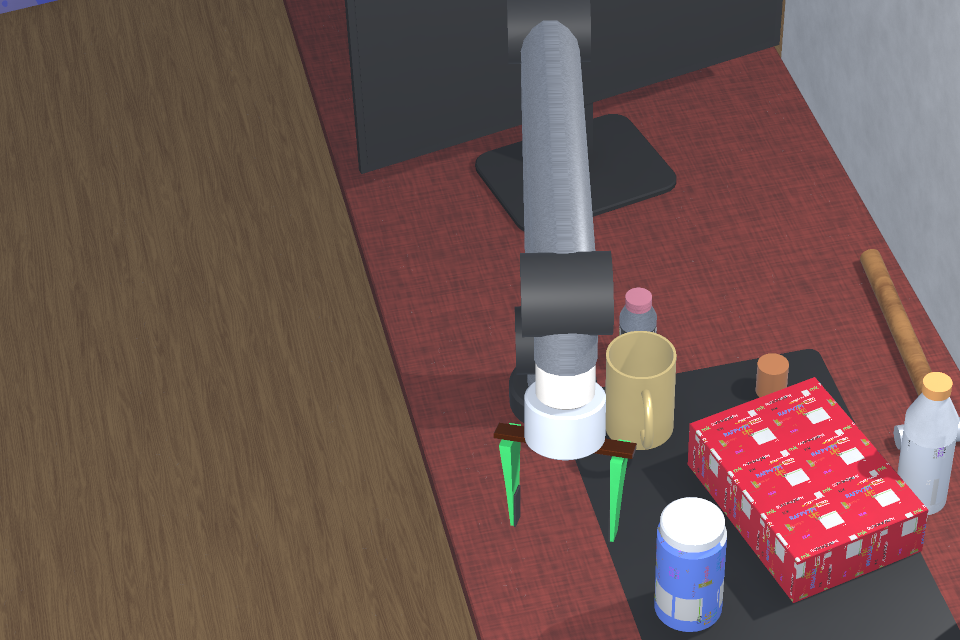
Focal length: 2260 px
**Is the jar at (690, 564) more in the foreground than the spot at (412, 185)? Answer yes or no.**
Yes

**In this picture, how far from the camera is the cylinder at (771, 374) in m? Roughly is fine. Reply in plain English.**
Measured from the camera, the cylinder at (771, 374) is 2.5 m away.

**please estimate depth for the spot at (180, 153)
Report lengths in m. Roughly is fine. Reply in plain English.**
From the lens, the spot at (180, 153) is about 4.2 m away.

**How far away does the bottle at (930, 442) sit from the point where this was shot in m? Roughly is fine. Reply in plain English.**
Along the camera's viewing axis, the bottle at (930, 442) is 2.4 m out.

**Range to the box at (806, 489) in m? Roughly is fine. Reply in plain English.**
The box at (806, 489) appears at a camera distance of 2.4 m.

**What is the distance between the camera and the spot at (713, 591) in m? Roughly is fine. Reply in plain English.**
The spot at (713, 591) appears at a camera distance of 2.3 m.

